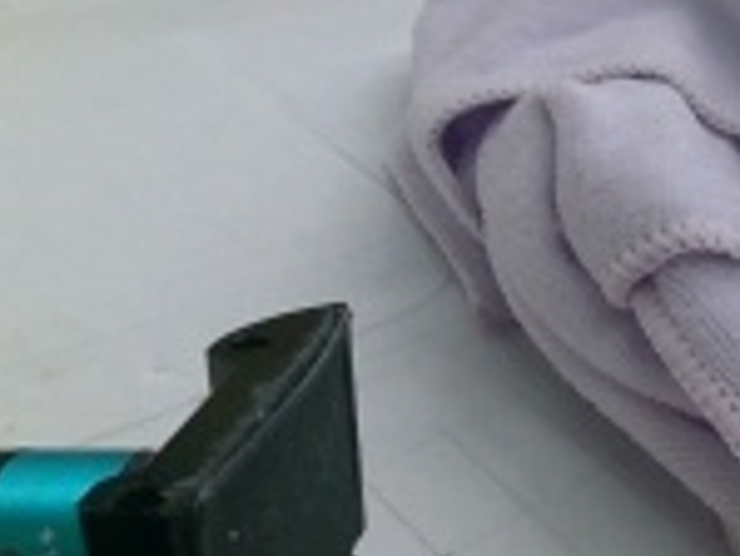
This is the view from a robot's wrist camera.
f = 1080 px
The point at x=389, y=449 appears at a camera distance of twenty centimetres.
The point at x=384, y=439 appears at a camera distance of twenty centimetres.
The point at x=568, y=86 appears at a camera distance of twenty centimetres.
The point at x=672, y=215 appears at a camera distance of seventeen centimetres.
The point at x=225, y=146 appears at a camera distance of twenty-nine centimetres.
